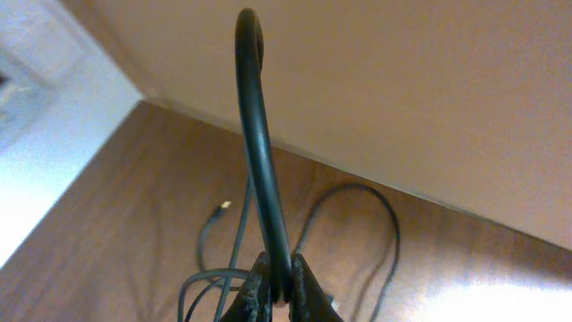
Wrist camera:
what is distance of pixel (x=287, y=221) to the camera
[A] 96.1 cm
[B] 66.5 cm
[C] 31.8 cm
[D] 46.0 cm

D

Estimate, in the real 3D scene, the distance from pixel (x=287, y=221) to pixel (x=322, y=237).
[A] 6.0 cm
[B] 10.9 cm

A

In the actual world, pixel (x=420, y=212) is how far from pixel (x=393, y=269)?
[A] 20.6 cm
[B] 42.6 cm
[C] 9.9 cm

C

How far from the camera would you say pixel (x=105, y=241) is?
[A] 47.8 cm
[B] 207.2 cm
[C] 99.5 cm
[D] 23.0 cm

A

